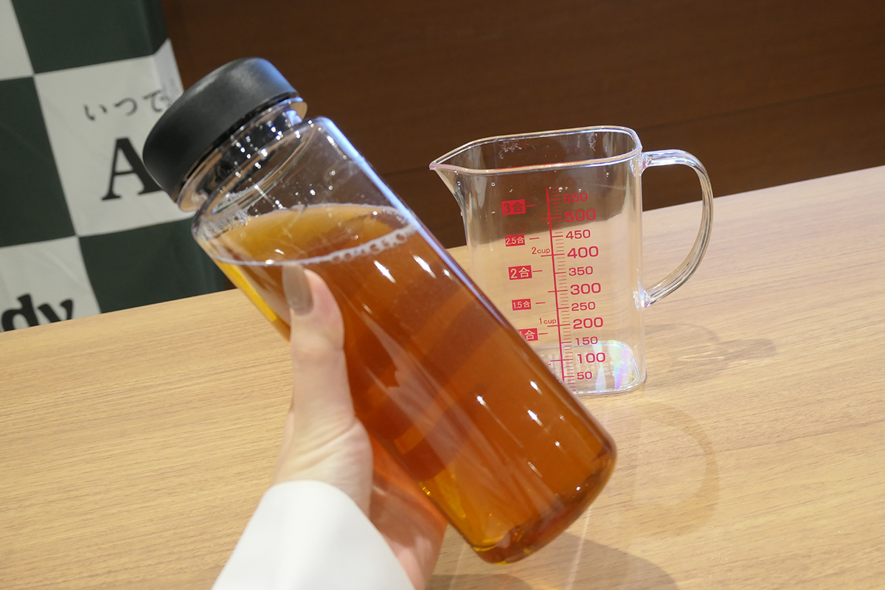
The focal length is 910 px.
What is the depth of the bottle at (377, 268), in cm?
33.0
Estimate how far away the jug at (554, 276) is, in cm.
49.4
